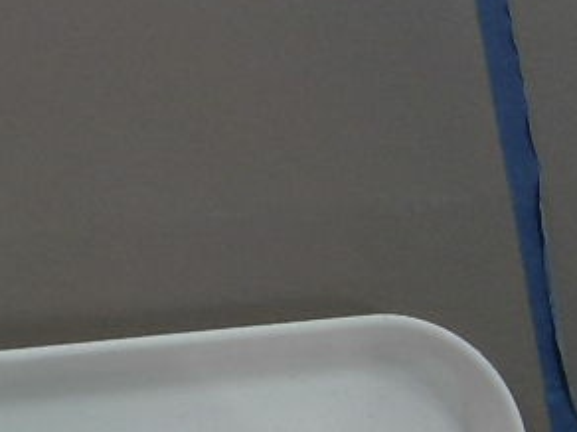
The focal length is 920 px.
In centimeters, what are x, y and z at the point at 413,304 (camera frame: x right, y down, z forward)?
(3.3, 2.4, 25.3)

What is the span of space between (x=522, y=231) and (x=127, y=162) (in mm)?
110

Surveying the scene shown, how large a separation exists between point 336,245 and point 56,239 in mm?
75

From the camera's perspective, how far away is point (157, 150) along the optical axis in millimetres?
246

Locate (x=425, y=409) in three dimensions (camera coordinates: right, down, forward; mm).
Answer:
(35, 50, 245)

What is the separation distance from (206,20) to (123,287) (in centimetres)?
7.8

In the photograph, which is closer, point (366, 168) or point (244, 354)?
point (244, 354)

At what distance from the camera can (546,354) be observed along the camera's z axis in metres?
0.258

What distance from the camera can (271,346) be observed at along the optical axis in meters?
0.237

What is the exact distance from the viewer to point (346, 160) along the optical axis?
25.7cm

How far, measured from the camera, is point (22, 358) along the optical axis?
220mm

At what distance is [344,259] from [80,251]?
71 millimetres

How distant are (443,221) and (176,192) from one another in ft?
0.241

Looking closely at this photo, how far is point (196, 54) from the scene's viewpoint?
0.254 metres

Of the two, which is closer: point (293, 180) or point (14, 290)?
point (14, 290)

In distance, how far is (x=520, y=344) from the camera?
25.7cm

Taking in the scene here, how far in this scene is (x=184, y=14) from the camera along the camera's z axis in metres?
0.255

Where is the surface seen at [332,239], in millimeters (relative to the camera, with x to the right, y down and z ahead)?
(12, 6, 252)

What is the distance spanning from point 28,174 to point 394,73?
0.105m

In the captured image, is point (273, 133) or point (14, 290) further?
point (273, 133)

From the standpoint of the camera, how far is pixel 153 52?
0.251 m
